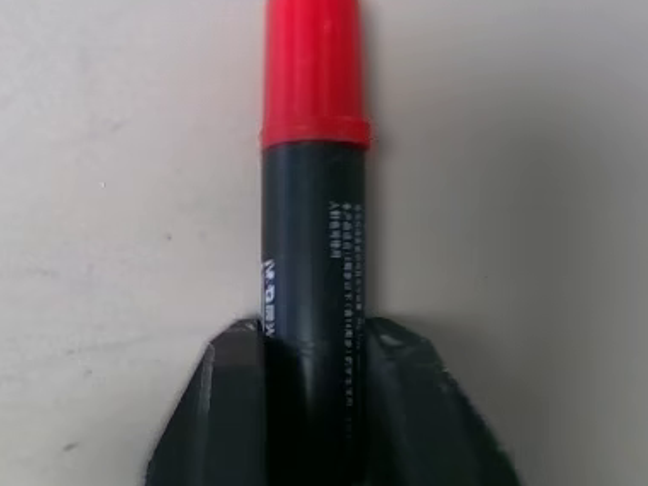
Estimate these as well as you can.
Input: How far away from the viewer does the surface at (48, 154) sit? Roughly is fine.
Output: 13 cm
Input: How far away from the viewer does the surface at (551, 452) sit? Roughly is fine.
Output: 12 cm
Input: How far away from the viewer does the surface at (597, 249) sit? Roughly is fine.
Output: 13 cm
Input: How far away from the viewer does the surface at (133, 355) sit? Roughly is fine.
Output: 12 cm
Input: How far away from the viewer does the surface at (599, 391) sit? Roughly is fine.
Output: 12 cm
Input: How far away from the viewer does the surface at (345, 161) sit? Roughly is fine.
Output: 12 cm
